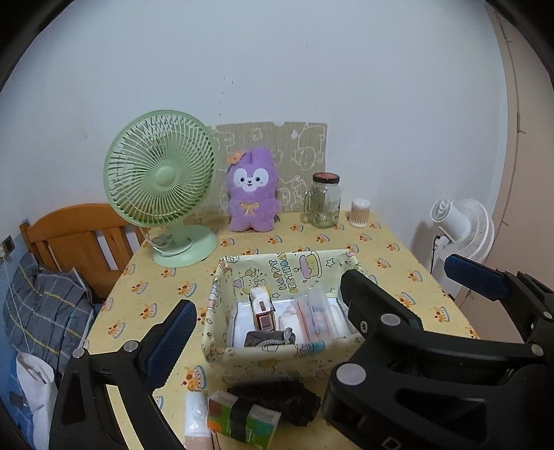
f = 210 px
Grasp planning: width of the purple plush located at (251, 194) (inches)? 5 in
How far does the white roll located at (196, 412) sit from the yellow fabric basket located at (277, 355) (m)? 0.13 m
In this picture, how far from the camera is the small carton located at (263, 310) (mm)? 236 mm
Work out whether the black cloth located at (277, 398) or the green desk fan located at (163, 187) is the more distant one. the green desk fan
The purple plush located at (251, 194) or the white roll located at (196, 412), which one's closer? the white roll
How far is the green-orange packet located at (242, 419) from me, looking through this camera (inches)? 6 in
